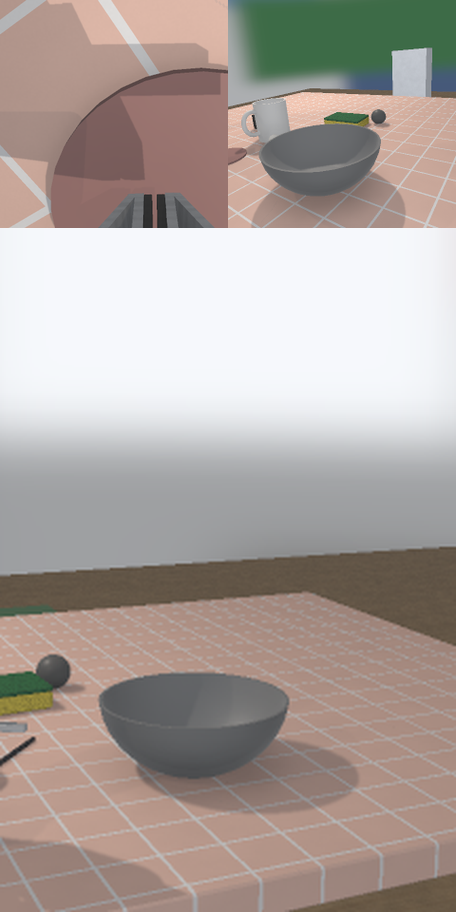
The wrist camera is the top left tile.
Relative to my fingers, the coaster is on my right.
